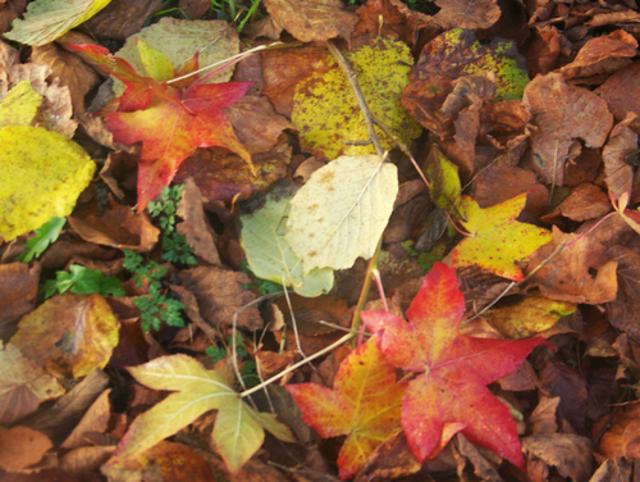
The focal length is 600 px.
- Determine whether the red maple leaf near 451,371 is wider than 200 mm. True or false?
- false
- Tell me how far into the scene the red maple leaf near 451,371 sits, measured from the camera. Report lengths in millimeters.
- approximately 323 mm
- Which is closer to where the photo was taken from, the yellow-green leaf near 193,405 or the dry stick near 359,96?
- the yellow-green leaf
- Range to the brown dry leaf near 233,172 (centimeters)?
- approximately 39.4 cm
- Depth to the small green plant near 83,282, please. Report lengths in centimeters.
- approximately 35.2 cm
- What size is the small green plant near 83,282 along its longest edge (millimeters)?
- approximately 45 mm
